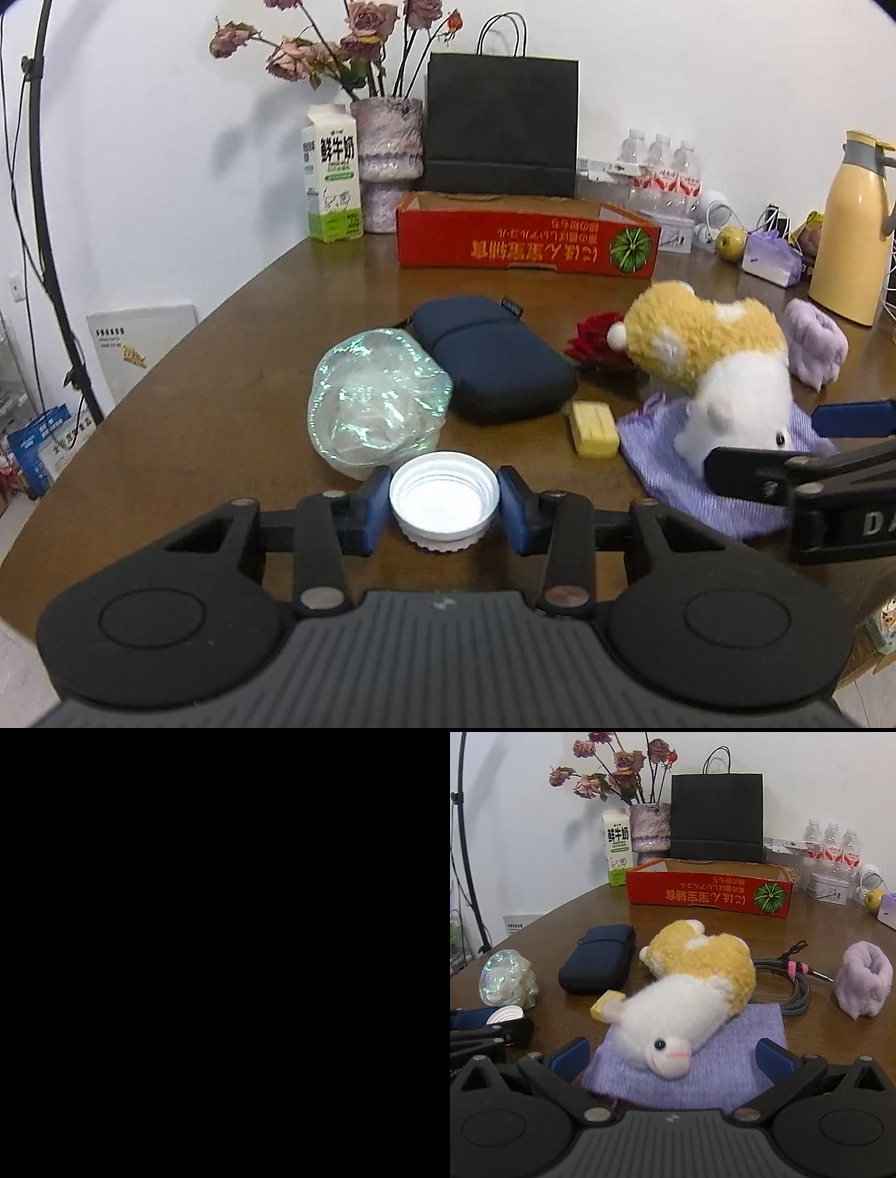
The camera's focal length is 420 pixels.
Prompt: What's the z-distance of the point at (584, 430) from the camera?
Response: 7.9 inches.

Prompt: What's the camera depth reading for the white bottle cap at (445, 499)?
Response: 5.5 inches.

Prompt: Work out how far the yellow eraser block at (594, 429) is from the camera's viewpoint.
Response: 8.0 inches.

